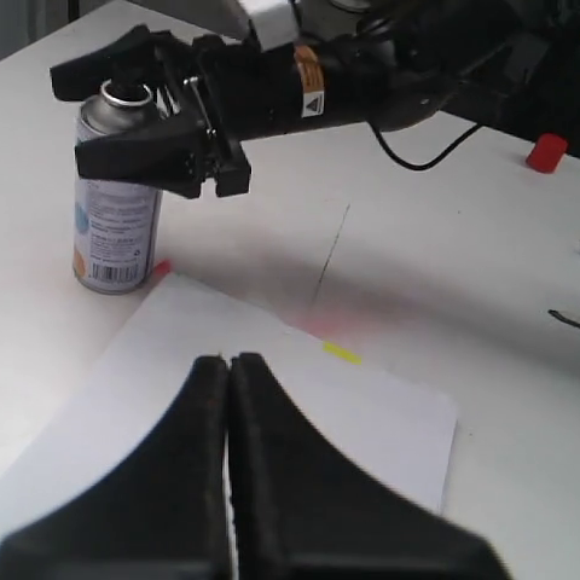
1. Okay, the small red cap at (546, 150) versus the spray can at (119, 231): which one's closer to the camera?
Going with the spray can.
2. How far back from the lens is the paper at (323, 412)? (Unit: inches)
I'd say 15.8 inches.
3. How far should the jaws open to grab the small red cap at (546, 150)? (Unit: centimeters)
My estimate is 3.5 centimeters.
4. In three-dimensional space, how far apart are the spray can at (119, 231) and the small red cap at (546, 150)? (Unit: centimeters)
approx 57.2 centimeters
